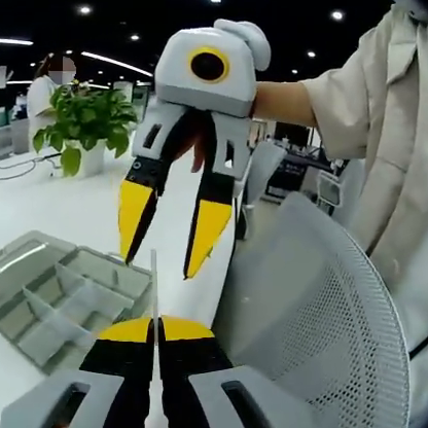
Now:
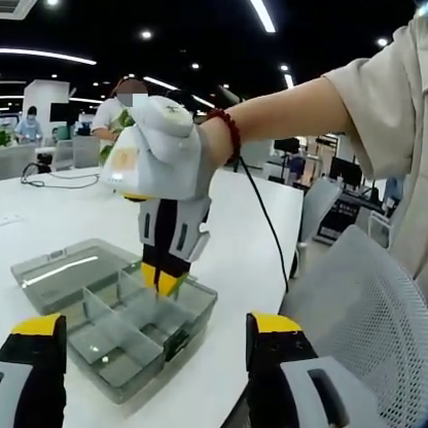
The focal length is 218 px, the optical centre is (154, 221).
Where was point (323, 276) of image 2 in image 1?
[267, 245]
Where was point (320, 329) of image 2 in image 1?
[270, 303]
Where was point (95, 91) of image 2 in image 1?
[31, 71]
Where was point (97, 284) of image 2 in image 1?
[36, 281]
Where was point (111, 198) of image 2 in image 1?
[49, 182]
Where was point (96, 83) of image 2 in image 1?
[33, 64]
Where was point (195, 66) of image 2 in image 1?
[135, 37]
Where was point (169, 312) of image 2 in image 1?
[109, 299]
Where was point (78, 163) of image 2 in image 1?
[17, 148]
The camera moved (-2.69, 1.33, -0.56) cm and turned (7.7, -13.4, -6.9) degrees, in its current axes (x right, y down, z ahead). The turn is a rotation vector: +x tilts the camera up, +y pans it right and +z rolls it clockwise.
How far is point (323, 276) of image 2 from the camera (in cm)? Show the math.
Match in image 1: (267, 245)
Lens distortion: too large to triangulate
Depth ≈ 23.5 cm
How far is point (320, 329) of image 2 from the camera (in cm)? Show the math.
Match in image 1: (270, 303)
Lens distortion: too large to triangulate
Depth ≈ 16.7 cm
